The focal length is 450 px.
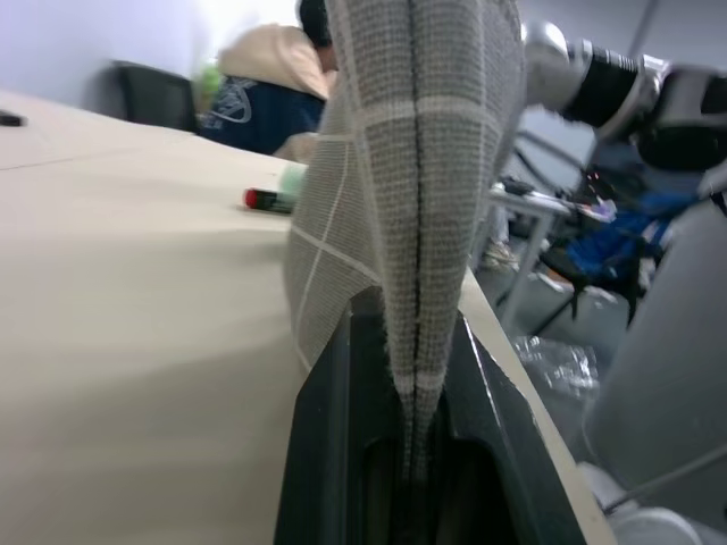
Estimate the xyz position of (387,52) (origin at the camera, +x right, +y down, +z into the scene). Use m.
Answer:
(0.003, -0.029, 0.058)

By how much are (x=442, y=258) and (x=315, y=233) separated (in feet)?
0.26

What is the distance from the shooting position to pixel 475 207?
0.197 ft

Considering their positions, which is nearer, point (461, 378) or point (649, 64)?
point (461, 378)

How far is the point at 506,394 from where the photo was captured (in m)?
0.06

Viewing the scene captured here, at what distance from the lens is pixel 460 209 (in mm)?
59

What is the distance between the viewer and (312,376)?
0.213ft

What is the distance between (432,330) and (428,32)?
0.129 ft

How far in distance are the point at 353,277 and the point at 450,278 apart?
58 mm

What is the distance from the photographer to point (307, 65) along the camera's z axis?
101.8 cm

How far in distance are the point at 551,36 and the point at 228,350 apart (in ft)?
1.08

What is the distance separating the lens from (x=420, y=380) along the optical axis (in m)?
0.06

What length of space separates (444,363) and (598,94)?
1.195 ft

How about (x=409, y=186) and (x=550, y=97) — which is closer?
(x=409, y=186)

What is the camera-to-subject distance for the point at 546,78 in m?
0.34

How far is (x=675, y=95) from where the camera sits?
0.32m

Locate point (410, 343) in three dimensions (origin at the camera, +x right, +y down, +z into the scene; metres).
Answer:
(0.007, 0.009, 0.060)

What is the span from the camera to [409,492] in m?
0.06

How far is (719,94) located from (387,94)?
14.53 inches

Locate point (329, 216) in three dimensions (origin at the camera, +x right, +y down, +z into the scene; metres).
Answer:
(-0.009, -0.016, 0.127)

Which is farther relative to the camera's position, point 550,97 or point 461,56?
point 550,97
